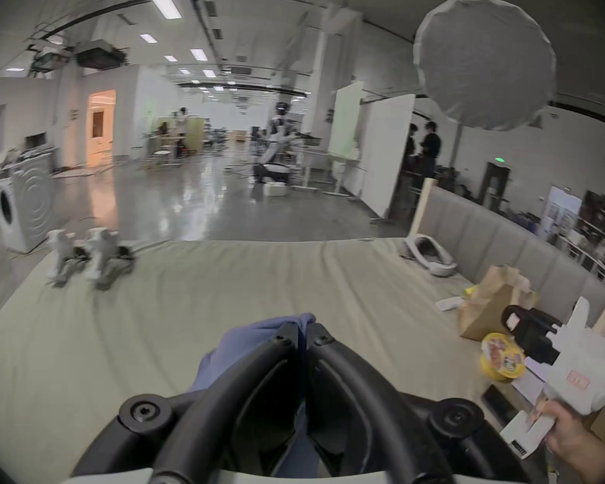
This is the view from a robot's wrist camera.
Q1. distance camera pixel [177, 199]
Measure in cm. Reply in plain English.
A1. The estimated depth of pixel [177, 199] from the camera is 292.3 centimeters.

Q2. Give me the direct distance from pixel [383, 106] to pixel [402, 295]. Measure in cm. Reply in plain English.
A2. As the crow flies, pixel [383, 106] to pixel [402, 295] is 326.3 centimeters.

Q3. Can you tell if pixel [383, 106] is closer to the camera than pixel [199, 142]?
A3. yes

Q4. Out of pixel [282, 245] and pixel [402, 295], which one is the farther away? Reply in plain English.
A4. Of pixel [282, 245] and pixel [402, 295], the one with the larger depth is pixel [282, 245].

Q5. Find the depth of pixel [314, 264]. Measure in cm. Reply in plain English.
A5. Looking through the camera, pixel [314, 264] is about 90.5 centimeters away.

Q6. distance from camera to pixel [319, 252]? Measure in cm. Reply in plain English.
A6. By my estimate, pixel [319, 252] is 100.0 centimeters from the camera.

Q7. Can you measure pixel [314, 264] to pixel [319, 252]? Measure in cm. Reply in plain English.
A7. From pixel [314, 264] to pixel [319, 252] it is 10.9 centimeters.

